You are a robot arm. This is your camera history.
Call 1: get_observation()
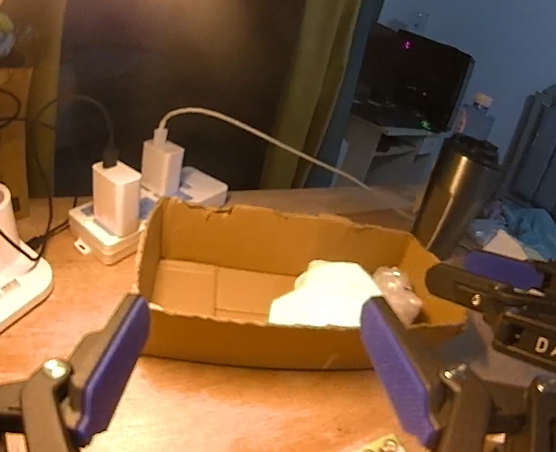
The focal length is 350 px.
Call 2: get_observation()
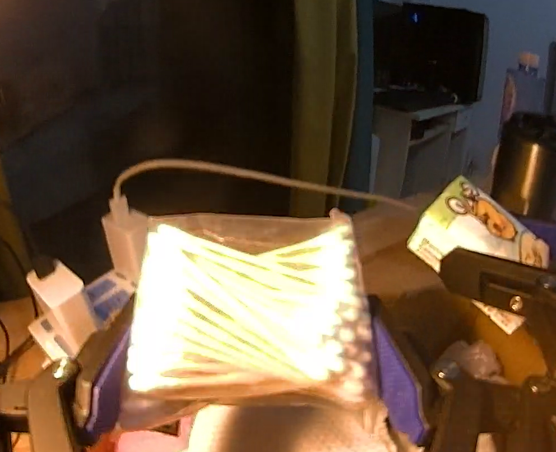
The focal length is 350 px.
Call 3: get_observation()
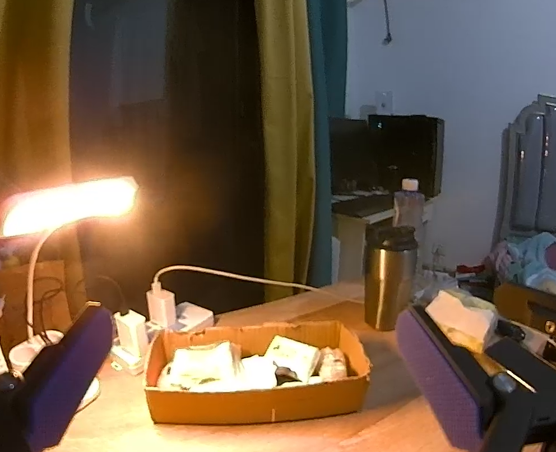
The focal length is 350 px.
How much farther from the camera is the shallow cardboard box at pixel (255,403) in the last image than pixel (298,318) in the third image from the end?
0.101 m.
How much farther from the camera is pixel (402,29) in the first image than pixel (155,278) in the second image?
1.616 m.
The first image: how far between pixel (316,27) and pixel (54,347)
0.884 m.
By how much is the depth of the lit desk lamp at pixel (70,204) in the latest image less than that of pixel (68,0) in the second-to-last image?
0.160 m.
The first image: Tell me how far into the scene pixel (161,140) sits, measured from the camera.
0.344 m.
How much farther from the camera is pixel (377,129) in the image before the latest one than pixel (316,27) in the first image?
0.281 m.
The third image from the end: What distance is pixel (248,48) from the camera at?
0.802 m.
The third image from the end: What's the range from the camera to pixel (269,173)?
1.000 m.
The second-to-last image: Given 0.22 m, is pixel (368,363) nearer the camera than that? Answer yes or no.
Yes.
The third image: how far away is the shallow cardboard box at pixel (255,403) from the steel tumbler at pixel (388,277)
0.294 m.
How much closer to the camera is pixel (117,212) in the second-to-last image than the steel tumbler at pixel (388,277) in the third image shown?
0.271 m.
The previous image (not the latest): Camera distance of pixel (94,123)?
0.538 m.
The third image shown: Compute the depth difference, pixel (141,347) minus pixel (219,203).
-0.695 m.
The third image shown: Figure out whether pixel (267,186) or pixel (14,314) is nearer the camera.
Pixel (14,314).
